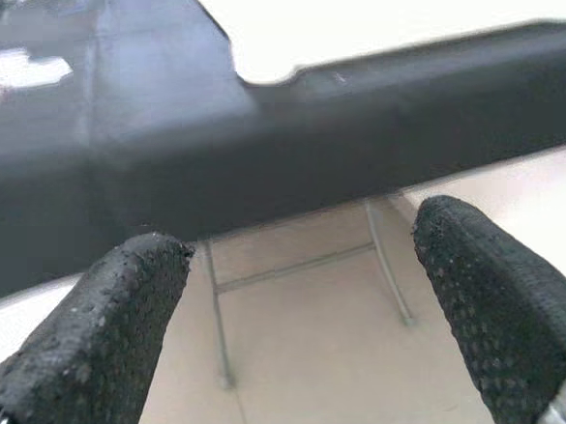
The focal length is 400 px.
Input: In this picture, how far from the camera is the point at (226, 382)?
Output: 867 mm from the camera.
Input: How much depth separates the point at (516, 359) from the point at (511, 72)?
Output: By about 319 mm.
Input: How far does the point at (121, 420) lie from the point of view of this shot?
Output: The depth is 67 mm.
